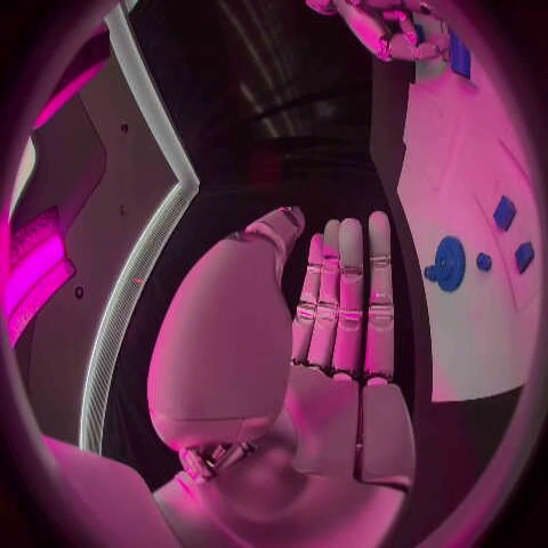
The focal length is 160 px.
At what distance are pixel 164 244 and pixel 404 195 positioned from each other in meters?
1.668

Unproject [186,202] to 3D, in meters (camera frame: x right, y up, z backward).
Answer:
(-0.951, 0.610, -1.422)

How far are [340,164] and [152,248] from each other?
1680 millimetres

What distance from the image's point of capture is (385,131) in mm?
322

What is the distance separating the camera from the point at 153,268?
114.6 centimetres

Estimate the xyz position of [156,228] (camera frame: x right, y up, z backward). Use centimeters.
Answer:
(-111.0, 33.6, -116.8)

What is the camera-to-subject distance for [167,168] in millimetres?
1196

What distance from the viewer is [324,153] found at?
3.272 ft

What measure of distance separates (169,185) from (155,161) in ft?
0.820

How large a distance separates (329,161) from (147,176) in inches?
63.50

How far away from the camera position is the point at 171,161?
47.71 inches

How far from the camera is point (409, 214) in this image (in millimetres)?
254

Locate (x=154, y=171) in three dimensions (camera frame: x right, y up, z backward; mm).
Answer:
(-1169, 791, -1093)

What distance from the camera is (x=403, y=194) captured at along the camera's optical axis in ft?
0.896

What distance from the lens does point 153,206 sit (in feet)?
3.780

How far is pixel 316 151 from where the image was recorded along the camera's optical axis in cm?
103.1
